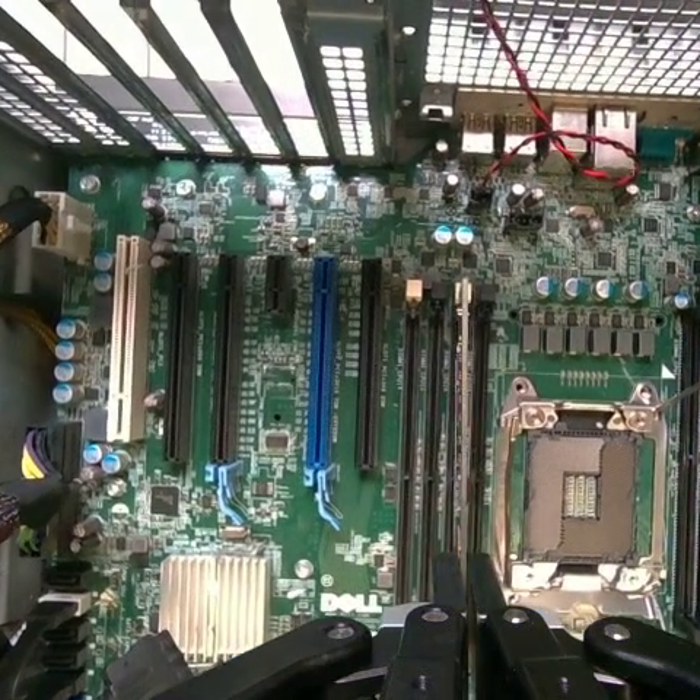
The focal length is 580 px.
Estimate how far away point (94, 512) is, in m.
0.25
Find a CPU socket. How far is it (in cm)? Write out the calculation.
Position in the image: (582, 489)
Edges: (491, 502), (666, 507)
Size in the image = sqrt((666 - 491)**2 + (507 - 502)**2) = 175 px
True size ~ 8.0 cm
Depth = focal length * true size / size in the image = 580 * 8.0 / 175 = 26.5 cm
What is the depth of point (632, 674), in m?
0.09
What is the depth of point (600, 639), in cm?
9.3
